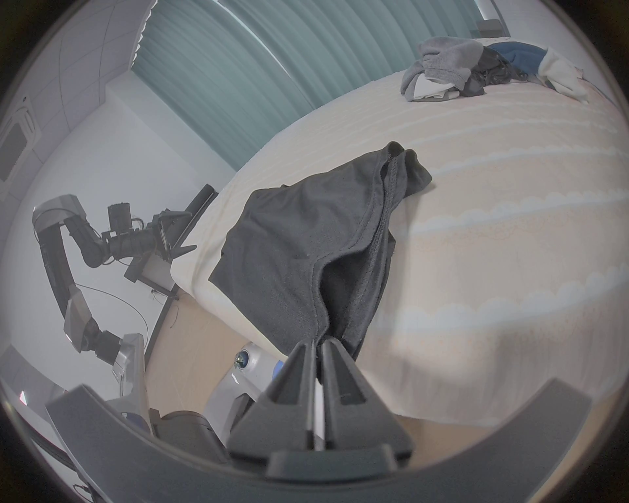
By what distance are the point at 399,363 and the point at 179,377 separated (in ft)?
5.740

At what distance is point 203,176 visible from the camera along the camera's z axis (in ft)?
6.770

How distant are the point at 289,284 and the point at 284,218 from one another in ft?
0.299

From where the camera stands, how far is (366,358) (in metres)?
0.102

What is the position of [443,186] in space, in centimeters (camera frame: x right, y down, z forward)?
(12.4, -6.2, 13.2)

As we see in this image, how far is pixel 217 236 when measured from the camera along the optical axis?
466mm

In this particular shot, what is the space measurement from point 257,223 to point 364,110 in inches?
18.84

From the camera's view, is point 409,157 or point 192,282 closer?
point 409,157

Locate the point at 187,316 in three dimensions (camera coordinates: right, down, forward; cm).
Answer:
(-128.1, 66.0, 141.6)

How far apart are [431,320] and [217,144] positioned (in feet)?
9.429

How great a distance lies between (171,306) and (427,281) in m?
2.864

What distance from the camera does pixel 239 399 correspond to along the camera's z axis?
1.022 feet

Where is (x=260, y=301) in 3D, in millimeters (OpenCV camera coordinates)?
(-57, 52, 171)

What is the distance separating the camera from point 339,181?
0.637ft

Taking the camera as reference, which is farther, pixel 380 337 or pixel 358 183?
pixel 358 183

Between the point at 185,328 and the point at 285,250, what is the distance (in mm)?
1819

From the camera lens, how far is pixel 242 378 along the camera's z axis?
33.3 centimetres

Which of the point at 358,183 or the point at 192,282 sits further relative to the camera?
the point at 192,282

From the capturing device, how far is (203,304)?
0.326 metres

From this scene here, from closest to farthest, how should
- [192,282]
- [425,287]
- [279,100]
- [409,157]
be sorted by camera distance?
[425,287] < [409,157] < [192,282] < [279,100]

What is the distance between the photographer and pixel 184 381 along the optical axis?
90.4 centimetres

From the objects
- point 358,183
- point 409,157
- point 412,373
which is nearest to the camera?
point 412,373

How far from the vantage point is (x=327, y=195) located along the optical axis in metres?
0.191
